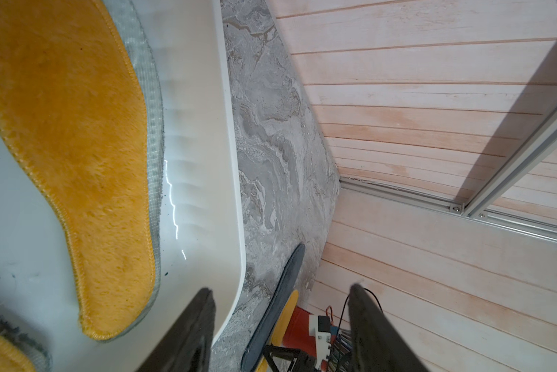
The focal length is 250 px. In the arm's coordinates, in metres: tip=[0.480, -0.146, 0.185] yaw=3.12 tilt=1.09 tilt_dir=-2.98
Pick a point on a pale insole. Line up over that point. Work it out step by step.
Pale insole: at (152, 92)
Spot straight below the gripper: (93, 210)
Gap right in the image ~ 0.056 m
Gap up in the image ~ 0.065 m
Image right, in the arm's axes = (cos(yaw), sin(yaw)) = (cos(3.12), sin(3.12)) = (-1.000, 0.022)
Image up, in the arm's axes = (-sin(yaw), cos(yaw)) = (-0.022, -1.000)
Move = gap right * image right + gap up * image up = 0.056 * (-1.000, 0.022) + 0.065 * (-0.022, -1.000) = (-0.057, -0.064) m
Target = tip + move = (0.480, -0.146) + (-0.057, -0.064) = (0.423, -0.210) m
Length of the move = sqrt((-0.057)**2 + (-0.064)**2) = 0.086 m
Lined up to begin with (within 0.02 m)? 0.086 >= 0.02, so no
